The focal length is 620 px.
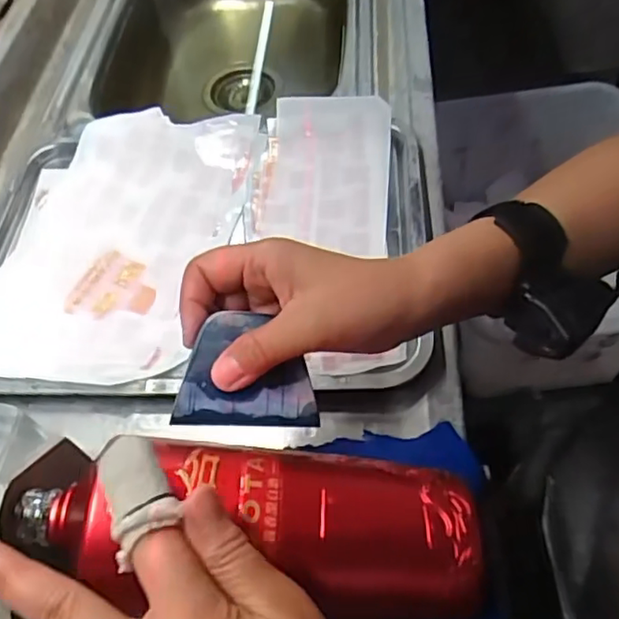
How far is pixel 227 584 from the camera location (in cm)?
24.2

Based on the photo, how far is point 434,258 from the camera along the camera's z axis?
1.140ft

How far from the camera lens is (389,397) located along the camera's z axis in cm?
43.9

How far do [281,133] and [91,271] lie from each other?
0.724 ft

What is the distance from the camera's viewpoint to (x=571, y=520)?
0.38m

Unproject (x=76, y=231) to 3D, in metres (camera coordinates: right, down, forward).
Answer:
(-0.215, -0.072, 0.565)

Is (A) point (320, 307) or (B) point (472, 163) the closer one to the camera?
(A) point (320, 307)

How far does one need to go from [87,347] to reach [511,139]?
1.11m

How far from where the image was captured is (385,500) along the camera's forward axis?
0.995 ft

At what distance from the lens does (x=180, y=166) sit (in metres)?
0.59

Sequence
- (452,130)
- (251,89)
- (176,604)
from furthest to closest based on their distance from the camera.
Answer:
1. (452,130)
2. (251,89)
3. (176,604)

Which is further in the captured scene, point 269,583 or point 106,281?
point 106,281

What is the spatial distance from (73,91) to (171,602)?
611mm

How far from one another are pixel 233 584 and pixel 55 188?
47.3 cm

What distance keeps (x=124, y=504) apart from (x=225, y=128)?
0.43m

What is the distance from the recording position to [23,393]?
0.46m

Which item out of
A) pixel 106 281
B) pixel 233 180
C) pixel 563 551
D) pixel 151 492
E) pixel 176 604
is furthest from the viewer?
pixel 233 180

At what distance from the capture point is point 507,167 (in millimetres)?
1377

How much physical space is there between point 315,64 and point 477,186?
642 millimetres

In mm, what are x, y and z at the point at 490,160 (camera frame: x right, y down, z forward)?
(389, -323, 1353)

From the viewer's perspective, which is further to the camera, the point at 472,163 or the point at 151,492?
the point at 472,163

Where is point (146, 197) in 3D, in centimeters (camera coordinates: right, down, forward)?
(-15.4, -10.6, 58.0)

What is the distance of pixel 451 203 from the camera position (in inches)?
56.19
